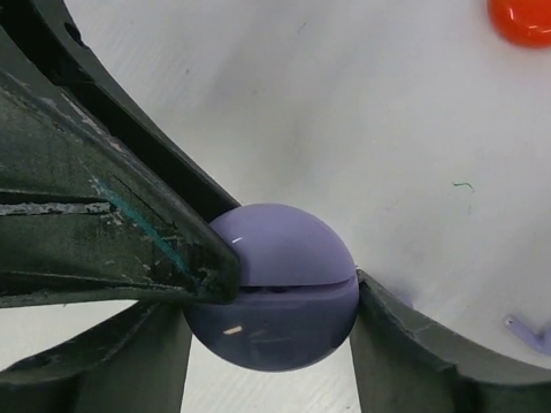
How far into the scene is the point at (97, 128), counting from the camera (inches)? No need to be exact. 4
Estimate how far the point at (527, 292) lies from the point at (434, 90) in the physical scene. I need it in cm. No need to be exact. 11
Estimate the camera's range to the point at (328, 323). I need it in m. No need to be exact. 0.12
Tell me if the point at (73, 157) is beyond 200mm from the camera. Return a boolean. False
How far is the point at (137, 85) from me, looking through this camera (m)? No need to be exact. 0.27
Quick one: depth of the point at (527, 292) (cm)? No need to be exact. 23
